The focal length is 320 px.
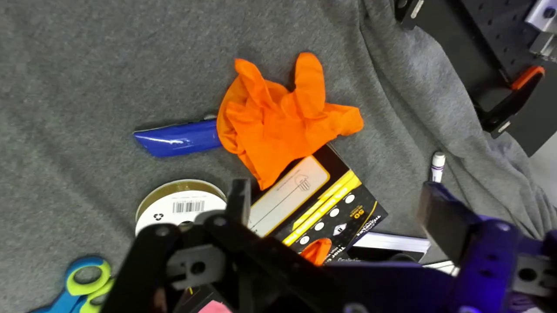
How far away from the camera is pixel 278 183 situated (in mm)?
339

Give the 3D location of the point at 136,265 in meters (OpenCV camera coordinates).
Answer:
(-0.041, 0.031, 0.091)

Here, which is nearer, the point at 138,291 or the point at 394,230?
the point at 138,291

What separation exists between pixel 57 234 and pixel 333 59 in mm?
327

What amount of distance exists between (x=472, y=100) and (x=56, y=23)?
45.7 centimetres

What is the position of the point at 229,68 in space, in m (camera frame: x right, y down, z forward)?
(-0.045, -0.083, 0.294)

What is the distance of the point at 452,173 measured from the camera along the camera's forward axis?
19.13 inches

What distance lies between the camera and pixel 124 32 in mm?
254

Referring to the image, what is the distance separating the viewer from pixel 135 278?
86 millimetres

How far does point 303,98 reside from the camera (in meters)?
0.288

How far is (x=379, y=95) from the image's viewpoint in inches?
13.87

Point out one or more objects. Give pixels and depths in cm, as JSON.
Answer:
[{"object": "grey cloth", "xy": [87, 78], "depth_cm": 26.1}, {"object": "black box", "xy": [322, 208], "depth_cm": 31.5}, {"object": "white-faced spool", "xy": [178, 206], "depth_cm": 32.2}, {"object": "orange glove", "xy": [283, 124], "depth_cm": 30.8}]

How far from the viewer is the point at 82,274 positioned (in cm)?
34.1

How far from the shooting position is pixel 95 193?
309 mm

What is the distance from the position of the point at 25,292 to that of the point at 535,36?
0.653 metres

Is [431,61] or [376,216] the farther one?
[376,216]

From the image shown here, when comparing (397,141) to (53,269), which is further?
(397,141)

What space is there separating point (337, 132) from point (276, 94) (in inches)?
3.03
